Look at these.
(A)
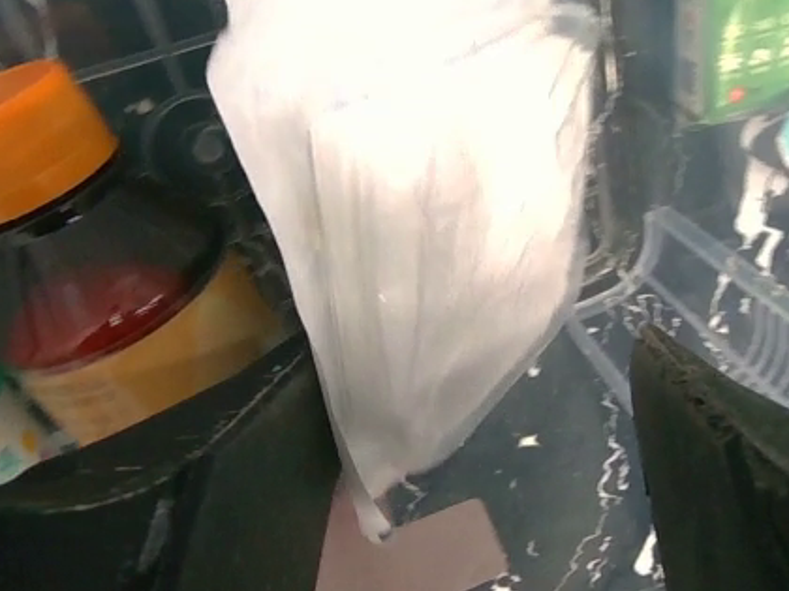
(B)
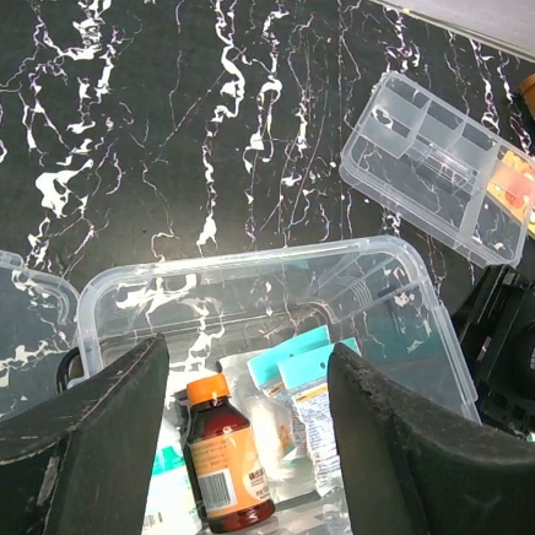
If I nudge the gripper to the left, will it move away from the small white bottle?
no
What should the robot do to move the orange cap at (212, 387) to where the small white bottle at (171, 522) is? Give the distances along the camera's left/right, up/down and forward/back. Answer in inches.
left by 0.8 in; down by 2.8 in; back by 1.7 in
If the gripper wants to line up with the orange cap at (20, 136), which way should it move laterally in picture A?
left
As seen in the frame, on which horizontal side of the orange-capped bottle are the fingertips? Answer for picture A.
right
